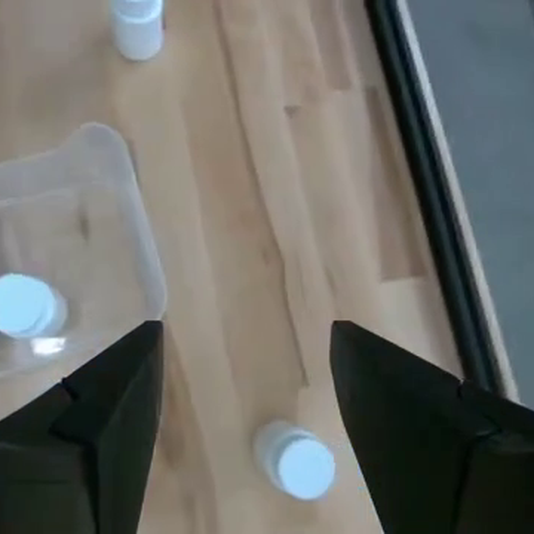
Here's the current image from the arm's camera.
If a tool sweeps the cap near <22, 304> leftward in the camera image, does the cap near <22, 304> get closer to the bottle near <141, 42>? no
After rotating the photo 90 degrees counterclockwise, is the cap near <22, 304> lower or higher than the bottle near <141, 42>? lower
